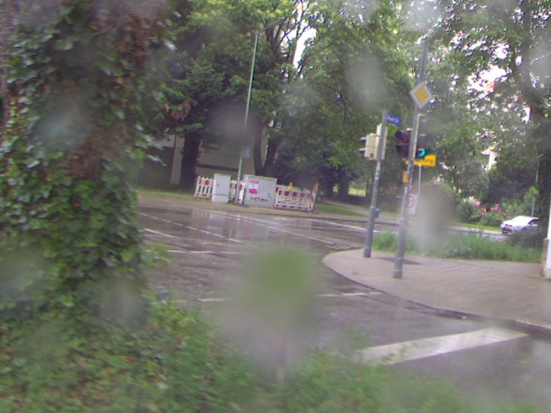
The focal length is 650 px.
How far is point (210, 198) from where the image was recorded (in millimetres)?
32763

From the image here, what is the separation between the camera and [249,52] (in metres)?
33.4

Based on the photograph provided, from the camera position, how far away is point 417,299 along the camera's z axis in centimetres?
1068

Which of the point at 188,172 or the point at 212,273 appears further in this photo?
the point at 188,172

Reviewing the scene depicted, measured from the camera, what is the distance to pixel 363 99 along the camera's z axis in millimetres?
34061

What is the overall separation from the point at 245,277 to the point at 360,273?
10.7ft

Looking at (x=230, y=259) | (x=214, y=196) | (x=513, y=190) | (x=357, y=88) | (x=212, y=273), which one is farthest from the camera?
(x=513, y=190)

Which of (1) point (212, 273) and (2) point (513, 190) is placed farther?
(2) point (513, 190)

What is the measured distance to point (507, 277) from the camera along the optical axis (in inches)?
529

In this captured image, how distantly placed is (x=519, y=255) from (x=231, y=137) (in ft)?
66.9

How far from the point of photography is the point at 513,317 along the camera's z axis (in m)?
9.18

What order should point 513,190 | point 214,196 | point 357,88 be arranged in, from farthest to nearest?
1. point 513,190
2. point 357,88
3. point 214,196

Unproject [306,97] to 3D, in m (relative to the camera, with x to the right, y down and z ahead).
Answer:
(1.69, -5.47, 33.78)

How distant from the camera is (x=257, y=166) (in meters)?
40.7

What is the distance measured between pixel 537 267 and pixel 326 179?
3297 centimetres

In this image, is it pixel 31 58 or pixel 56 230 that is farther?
pixel 31 58

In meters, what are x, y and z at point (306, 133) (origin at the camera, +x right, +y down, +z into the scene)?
(1.74, -3.78, 34.76)

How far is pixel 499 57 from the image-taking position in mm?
21813

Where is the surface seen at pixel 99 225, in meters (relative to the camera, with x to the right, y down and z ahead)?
(-1.04, 0.11, 4.21)

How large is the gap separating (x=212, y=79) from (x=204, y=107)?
73.1 inches

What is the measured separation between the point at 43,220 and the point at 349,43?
3198cm

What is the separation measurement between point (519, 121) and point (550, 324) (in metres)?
12.9

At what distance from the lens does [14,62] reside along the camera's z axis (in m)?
33.4
